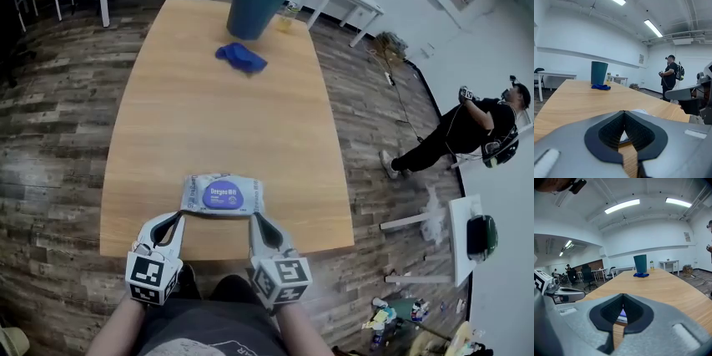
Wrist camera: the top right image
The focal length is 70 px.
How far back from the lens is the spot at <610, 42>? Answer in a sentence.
The spot at <610, 42> appears at a camera distance of 2507 mm.
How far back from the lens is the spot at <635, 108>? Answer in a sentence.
The spot at <635, 108> appears at a camera distance of 395 mm.
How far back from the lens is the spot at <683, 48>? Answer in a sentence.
The spot at <683, 48> appears at a camera distance of 2481 mm.
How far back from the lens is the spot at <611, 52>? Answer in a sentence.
The spot at <611, 52> appears at a camera distance of 2699 mm.
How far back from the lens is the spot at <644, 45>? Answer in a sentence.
The spot at <644, 45> appears at a camera distance of 3755 mm.
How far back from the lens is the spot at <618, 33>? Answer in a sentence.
The spot at <618, 33> appears at a camera distance of 2540 mm.
